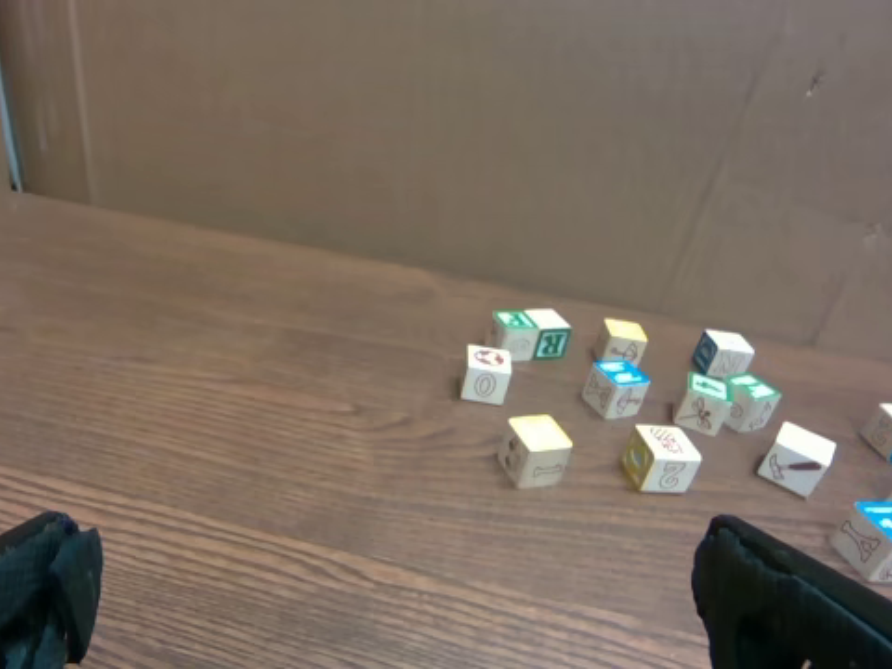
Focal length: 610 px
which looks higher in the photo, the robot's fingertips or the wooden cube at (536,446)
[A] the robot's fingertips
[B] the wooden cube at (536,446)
B
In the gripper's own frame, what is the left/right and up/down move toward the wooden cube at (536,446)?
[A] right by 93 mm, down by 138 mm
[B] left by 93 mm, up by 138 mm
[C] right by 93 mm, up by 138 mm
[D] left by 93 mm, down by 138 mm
A
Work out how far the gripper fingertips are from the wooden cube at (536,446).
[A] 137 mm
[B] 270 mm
B
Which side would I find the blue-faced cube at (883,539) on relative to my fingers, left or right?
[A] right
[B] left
A
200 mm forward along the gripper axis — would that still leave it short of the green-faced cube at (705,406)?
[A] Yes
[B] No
A
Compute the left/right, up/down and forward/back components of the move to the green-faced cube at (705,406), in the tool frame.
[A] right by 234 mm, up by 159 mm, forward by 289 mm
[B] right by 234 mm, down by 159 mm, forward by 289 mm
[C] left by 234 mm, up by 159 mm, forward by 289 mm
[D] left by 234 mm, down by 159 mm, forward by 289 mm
B
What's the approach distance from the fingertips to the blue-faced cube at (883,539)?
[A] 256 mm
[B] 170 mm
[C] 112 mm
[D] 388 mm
B
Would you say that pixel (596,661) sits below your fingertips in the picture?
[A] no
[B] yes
B
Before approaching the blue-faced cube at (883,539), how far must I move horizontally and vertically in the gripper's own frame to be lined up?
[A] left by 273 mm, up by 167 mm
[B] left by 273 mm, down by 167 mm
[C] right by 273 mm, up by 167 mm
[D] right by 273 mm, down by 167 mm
D
